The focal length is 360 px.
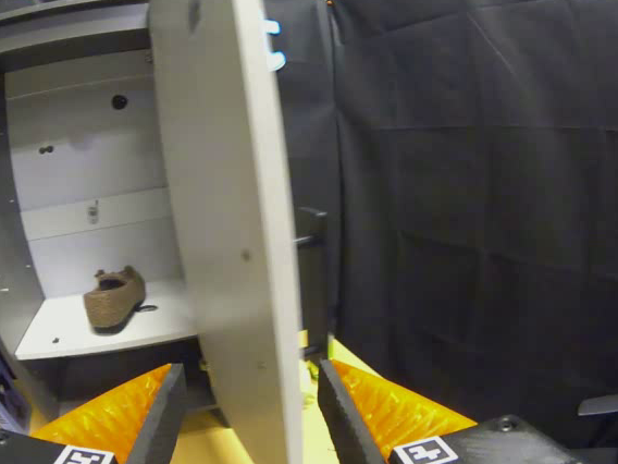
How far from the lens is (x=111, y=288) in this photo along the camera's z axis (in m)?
0.571

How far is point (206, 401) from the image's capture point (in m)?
0.573

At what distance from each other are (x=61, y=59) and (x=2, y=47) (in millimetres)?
232

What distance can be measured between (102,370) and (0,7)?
3.794ft

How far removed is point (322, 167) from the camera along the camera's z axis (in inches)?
45.20

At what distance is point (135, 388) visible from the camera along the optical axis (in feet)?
0.362

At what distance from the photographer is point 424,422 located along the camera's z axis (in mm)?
92

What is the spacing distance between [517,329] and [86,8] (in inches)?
47.09

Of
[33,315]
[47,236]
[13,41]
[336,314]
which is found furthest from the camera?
[336,314]

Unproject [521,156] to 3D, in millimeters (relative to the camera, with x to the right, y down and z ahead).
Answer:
(515, -193, 723)

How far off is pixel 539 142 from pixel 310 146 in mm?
694

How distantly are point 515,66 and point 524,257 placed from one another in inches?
20.38

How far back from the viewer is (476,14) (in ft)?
2.185

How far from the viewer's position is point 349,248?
1.234 m

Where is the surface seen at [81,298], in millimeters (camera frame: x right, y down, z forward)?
(-481, 173, 641)

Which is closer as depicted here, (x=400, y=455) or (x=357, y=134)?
(x=400, y=455)

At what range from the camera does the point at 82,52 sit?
0.501 meters

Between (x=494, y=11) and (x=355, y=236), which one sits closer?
(x=494, y=11)

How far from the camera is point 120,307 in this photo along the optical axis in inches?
20.50

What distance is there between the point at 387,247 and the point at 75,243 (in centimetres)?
90.5

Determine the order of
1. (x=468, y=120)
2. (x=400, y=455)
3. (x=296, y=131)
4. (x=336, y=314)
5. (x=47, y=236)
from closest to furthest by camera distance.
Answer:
(x=400, y=455) → (x=47, y=236) → (x=468, y=120) → (x=296, y=131) → (x=336, y=314)

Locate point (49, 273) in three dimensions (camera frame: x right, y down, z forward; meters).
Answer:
(-0.569, 0.116, 0.637)

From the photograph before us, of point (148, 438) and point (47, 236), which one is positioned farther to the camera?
point (47, 236)
